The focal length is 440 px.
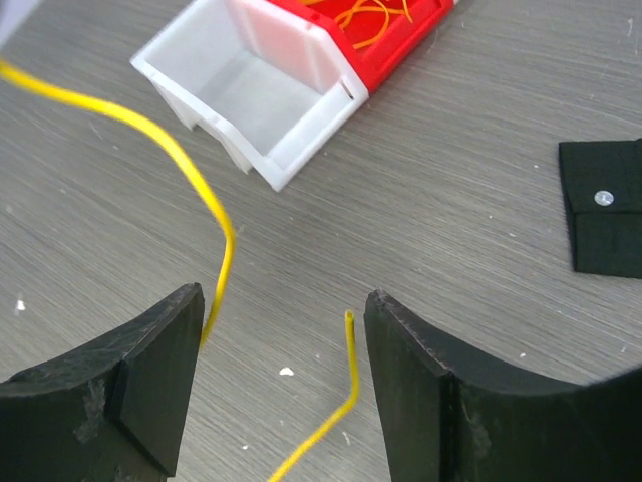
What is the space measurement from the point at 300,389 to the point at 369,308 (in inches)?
8.24

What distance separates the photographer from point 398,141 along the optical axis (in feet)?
1.30

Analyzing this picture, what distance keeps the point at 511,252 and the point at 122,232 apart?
349mm

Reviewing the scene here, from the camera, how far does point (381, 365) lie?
12.3 centimetres

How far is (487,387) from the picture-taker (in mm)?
66

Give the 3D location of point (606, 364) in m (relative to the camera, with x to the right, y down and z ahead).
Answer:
(0.191, 0.083, 0.302)

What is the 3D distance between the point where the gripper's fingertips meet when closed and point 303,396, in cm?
20.4

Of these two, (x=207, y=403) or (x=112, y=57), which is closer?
(x=207, y=403)

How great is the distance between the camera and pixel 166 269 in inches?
15.38

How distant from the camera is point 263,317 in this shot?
35.7 centimetres

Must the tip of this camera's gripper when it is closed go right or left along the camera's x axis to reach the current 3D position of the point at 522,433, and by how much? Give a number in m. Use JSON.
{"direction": "right", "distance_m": 0.038}

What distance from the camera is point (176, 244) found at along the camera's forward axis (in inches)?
15.68

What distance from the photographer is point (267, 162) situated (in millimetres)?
356

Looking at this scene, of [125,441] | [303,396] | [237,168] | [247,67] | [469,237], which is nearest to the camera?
[125,441]

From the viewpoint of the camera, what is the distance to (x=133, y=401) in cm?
8.3

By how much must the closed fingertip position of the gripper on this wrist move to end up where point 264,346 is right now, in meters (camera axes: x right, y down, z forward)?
(-0.033, 0.066, 0.199)

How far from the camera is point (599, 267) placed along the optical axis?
321 mm

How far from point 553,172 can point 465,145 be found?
2.79 inches

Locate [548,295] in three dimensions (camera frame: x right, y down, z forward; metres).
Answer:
(0.164, 0.040, 0.325)

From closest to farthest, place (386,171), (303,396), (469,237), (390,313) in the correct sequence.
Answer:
1. (390,313)
2. (303,396)
3. (469,237)
4. (386,171)

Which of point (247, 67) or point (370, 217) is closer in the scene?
point (370, 217)

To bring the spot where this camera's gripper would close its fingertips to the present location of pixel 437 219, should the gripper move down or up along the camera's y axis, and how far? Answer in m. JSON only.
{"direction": "up", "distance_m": 0.037}

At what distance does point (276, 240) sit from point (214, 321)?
0.09 metres

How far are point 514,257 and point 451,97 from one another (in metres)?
0.16

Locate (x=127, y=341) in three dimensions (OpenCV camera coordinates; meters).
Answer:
(-0.043, 0.022, 0.092)

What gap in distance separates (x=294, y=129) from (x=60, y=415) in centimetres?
33.3

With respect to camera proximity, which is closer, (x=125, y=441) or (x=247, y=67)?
(x=125, y=441)
